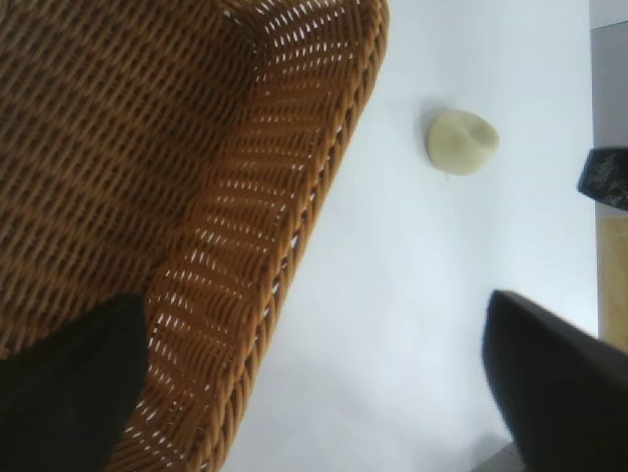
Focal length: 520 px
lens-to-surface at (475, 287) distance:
0.501 metres
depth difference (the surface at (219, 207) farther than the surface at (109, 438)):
0.173 metres
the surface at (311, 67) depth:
0.278 metres
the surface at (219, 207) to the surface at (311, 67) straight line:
0.091 metres
